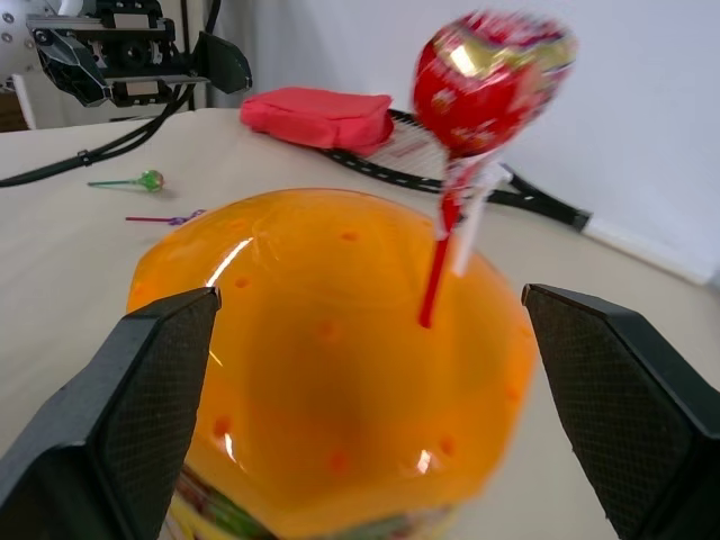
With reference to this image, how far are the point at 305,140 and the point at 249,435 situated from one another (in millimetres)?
618

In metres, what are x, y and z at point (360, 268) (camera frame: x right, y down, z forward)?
(0.003, 0.000, 0.146)

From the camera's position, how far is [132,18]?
0.272 metres

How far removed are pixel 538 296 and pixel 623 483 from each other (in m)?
0.042

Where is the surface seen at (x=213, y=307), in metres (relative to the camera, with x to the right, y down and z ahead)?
(-0.031, 0.009, 0.098)

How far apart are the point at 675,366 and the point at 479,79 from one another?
0.061 m

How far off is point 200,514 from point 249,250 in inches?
3.37

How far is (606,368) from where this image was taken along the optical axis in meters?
0.072

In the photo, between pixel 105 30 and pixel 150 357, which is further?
pixel 105 30

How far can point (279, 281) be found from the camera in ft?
0.459

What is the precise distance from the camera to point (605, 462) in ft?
0.234

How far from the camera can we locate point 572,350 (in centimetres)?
8.3

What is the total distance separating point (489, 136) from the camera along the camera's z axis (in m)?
0.094

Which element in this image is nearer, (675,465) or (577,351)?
(675,465)

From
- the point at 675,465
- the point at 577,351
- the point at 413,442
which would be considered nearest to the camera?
the point at 675,465

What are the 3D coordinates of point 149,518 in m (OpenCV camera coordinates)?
(-0.030, 0.037, 0.066)

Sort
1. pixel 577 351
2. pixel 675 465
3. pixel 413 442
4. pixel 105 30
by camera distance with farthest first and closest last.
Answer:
pixel 105 30
pixel 413 442
pixel 577 351
pixel 675 465

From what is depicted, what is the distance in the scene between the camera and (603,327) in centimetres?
7.3

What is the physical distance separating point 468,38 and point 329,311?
80 mm

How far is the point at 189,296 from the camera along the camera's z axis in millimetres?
91

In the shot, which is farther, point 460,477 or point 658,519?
point 460,477

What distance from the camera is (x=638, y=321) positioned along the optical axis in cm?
7.3
